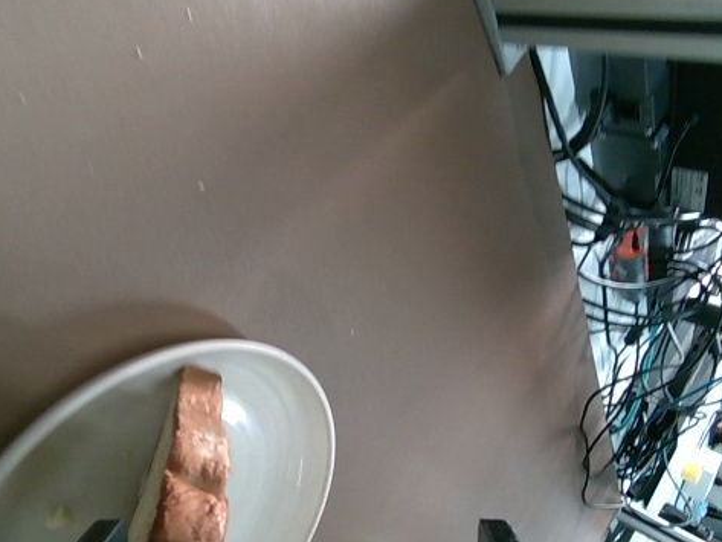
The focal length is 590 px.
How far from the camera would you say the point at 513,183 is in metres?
0.447

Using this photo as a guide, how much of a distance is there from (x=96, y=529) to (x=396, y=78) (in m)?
0.257

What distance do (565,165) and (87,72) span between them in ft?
1.302

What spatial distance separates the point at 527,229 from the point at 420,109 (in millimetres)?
189

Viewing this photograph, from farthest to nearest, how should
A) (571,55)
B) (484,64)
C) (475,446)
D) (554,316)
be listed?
(554,316), (475,446), (571,55), (484,64)

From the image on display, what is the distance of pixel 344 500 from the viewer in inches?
15.85

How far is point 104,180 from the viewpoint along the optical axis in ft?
0.707

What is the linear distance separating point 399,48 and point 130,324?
0.630 ft

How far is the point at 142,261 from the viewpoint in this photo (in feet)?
0.773

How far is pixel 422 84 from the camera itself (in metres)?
0.334

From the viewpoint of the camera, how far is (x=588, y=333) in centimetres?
69.0

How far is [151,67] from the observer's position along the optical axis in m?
0.217

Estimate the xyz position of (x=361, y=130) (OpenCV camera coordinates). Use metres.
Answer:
(0.000, -0.072, 0.309)

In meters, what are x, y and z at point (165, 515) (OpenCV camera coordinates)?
(-0.055, 0.069, 0.160)

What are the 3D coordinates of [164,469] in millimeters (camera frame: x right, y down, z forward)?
(-63, 64, 184)

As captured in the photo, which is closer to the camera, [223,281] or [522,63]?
[223,281]

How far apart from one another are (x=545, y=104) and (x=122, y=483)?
1.234ft

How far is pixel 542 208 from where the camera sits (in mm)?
496

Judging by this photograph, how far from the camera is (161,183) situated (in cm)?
23.3

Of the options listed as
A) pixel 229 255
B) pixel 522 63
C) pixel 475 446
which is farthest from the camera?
pixel 475 446

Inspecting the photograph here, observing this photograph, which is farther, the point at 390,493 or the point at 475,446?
the point at 475,446

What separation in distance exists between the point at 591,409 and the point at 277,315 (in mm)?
638

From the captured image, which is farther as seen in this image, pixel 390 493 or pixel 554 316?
pixel 554 316
